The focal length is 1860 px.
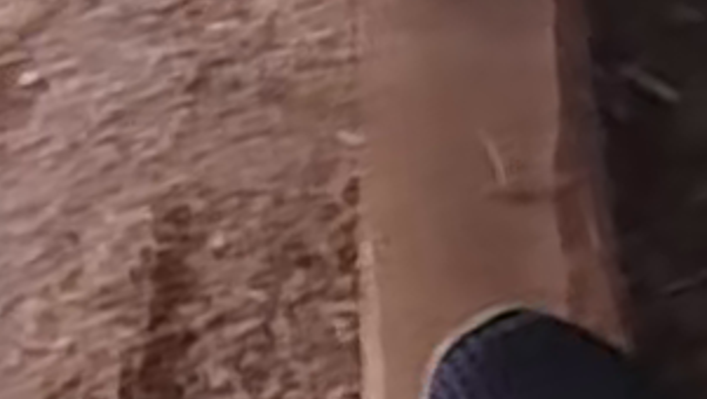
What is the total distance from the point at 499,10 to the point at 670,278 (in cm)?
16.3

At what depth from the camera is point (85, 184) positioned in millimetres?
986

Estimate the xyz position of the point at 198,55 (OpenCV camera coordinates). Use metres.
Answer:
(-0.087, -0.081, 1.042)

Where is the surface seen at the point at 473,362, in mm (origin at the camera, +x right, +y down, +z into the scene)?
(47, 64, 726)

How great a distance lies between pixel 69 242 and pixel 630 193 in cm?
28.8

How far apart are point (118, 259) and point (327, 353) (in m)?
0.120

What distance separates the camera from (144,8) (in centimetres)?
106.7

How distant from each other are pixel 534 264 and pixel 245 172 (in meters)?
0.199

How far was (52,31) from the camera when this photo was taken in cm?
106.7

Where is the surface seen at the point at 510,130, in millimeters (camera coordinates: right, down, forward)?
(76, -34, 912)

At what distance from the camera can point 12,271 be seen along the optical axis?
37.11 inches

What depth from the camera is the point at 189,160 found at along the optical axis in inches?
39.00

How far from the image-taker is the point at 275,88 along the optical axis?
102.4cm

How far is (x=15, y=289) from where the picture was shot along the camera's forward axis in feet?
3.054

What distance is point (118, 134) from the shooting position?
39.71 inches

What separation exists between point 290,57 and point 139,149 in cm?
10.9

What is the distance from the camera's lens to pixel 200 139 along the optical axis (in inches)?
39.40

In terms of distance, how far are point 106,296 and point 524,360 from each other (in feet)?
0.897
